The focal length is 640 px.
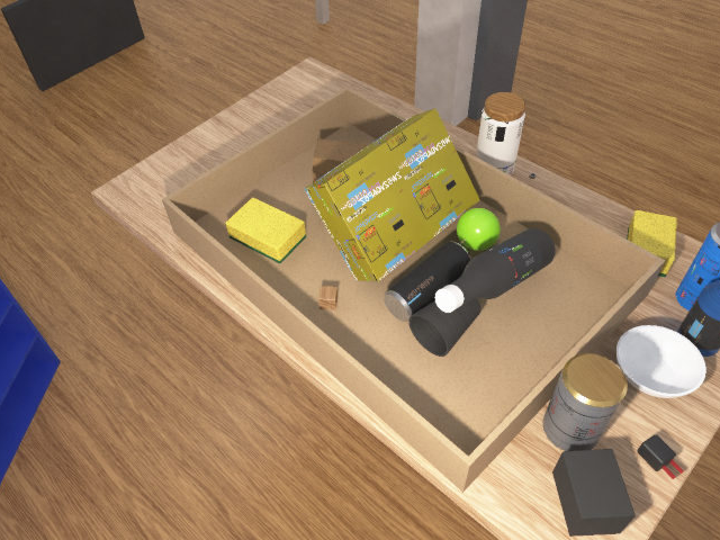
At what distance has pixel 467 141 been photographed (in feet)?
3.770

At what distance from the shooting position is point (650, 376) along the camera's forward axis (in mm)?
829

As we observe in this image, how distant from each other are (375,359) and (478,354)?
0.137 metres

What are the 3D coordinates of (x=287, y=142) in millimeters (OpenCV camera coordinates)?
(-126, -221, 1095)

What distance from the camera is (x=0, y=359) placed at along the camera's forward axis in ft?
5.079

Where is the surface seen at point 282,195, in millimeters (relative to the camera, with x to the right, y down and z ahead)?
(-131, -127, 1070)

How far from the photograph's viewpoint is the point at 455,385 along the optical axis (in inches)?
32.60

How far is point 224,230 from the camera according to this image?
1.021 metres

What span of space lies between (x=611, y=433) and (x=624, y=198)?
1450 mm

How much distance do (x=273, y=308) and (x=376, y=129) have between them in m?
0.435

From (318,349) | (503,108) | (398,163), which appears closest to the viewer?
(318,349)

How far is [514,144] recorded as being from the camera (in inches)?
40.30

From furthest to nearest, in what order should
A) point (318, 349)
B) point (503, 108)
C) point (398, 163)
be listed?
1. point (503, 108)
2. point (398, 163)
3. point (318, 349)

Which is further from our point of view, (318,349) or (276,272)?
(276,272)

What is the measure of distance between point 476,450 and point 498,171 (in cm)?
45.7

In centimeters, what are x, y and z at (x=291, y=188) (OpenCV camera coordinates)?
(-11.6, -13.9, 108.0)

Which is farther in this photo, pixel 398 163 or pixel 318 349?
pixel 398 163

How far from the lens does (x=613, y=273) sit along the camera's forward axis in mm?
928

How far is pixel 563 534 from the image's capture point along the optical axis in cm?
70.9

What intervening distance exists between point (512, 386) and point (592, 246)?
249 mm

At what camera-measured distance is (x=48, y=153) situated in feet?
7.600

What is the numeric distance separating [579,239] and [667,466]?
32.8 cm
